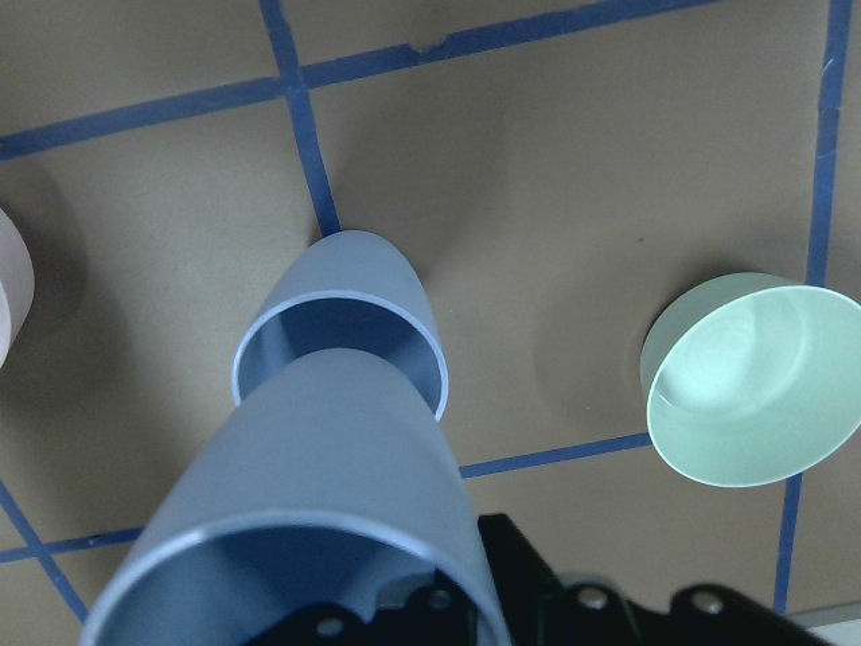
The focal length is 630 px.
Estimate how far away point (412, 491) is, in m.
0.13
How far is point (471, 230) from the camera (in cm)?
31.0
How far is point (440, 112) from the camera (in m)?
0.28
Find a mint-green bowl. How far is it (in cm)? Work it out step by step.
Location: (751, 357)
Endpoints: (750, 273), (750, 485)
Apparent size = 485 − 273 = 212 px
Actual size ≈ 11.5 cm
Distance = focal length × actual size / apparent size = 630 × 11.5 / 212 = 34.2 cm
